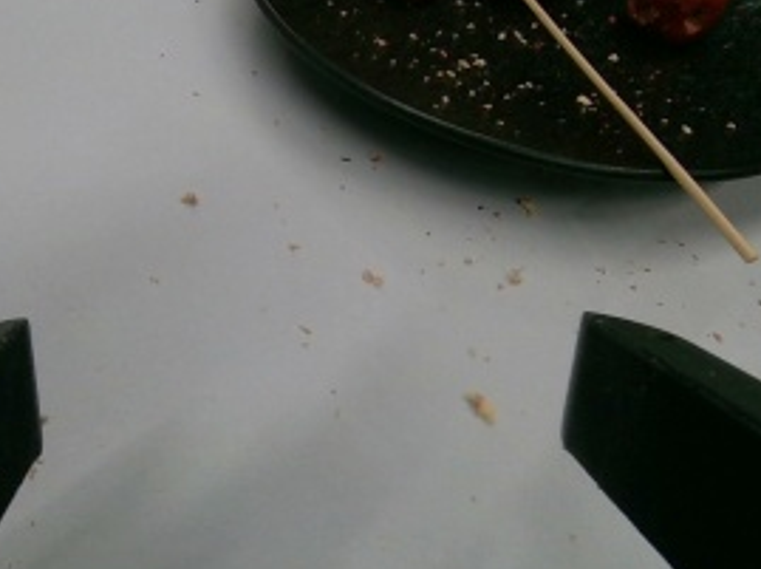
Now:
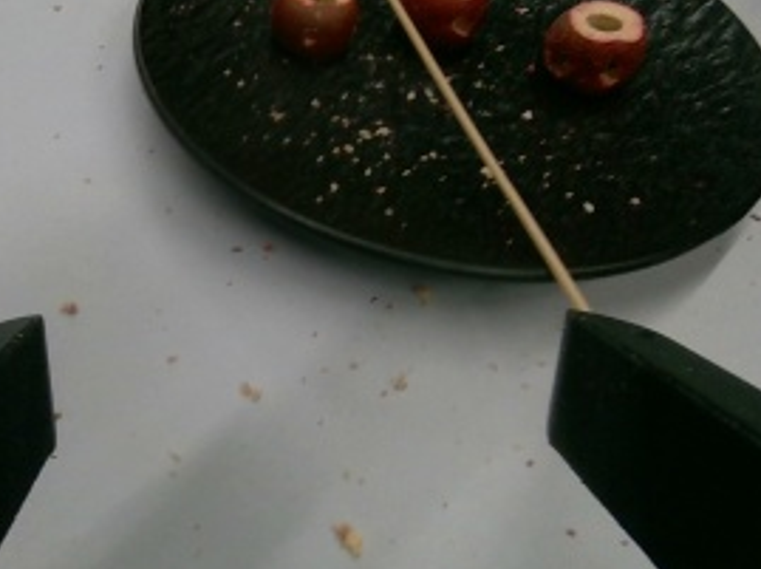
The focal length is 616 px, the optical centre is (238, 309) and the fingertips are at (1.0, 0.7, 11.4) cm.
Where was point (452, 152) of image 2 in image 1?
[547, 83]
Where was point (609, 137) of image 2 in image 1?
[695, 78]
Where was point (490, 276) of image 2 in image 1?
[607, 173]
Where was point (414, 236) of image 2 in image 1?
[528, 140]
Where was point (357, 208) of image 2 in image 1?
[470, 116]
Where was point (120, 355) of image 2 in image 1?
[242, 242]
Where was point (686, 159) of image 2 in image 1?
out of view
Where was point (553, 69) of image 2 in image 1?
[637, 17]
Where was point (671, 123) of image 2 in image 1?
[755, 67]
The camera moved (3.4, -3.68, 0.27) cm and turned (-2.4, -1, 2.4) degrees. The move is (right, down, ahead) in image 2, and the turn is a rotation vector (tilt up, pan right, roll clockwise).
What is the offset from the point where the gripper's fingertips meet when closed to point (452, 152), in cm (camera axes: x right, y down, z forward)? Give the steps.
Same point in image 1: (547, 83)
Lens distortion: small
Without the rotation = (547, 83) rotated by (2.4, 1, -2.4) degrees = (555, 38)
Disparity in y = 38 − 152 = -114 px
Pixels from centre = 38 − 309 = -271 px
Depth = (focal length × move down − pixels from centre × move ahead) ÷ disparity = (616 × (-3.68) − (-271) × 0.27) ÷ (-114) = (-2266.88 − (-73.17)) ÷ (-114) = -2193.71 ÷ (-114) = 19.2 cm
Right of the camera = (x − centre x) × depth ÷ focal length = (452 − 238) × 19.2 ÷ 616 = 6.7 cm
Down from the camera = (y − centre y) × depth ÷ focal length = (152 − 309) × 19.2 ÷ 616 = -4.9 cm
From the fingertips = (right, down, depth) − fingertips = (6.7, -4.9, 19.2) − (1.0, 0.7, 11.4) = (5.7, -5.6, 7.8) cm
If I closed now, would that point be between the fingertips? no
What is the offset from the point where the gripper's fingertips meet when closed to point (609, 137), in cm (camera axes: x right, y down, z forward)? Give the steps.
Same point in image 1: (695, 78)
Lens distortion: small
Without the rotation = (695, 78) rotated by (2.4, 1, -2.4) degrees = (709, 25)
Disparity in y = 25 − 137 = -112 px
Pixels from centre = 25 − 309 = -284 px
Depth = (focal length × move down − pixels from centre × move ahead) ÷ disparity = (616 × (-3.68) − (-284) × 0.27) ÷ (-112) = (-2266.88 − (-76.68)) ÷ (-112) = -2190.2 ÷ (-112) = 19.6 cm
Right of the camera = (x − centre x) × depth ÷ focal length = (609 − 238) × 19.6 ÷ 616 = 11.8 cm
Down from the camera = (y − centre y) × depth ÷ focal length = (137 − 309) × 19.6 ÷ 616 = -5.5 cm
From the fingertips = (right, down, depth) − fingertips = (11.8, -5.5, 19.6) − (1.0, 0.7, 11.4) = (10.8, -6.2, 8.2) cm
If I closed now, would that point be between the fingertips? no
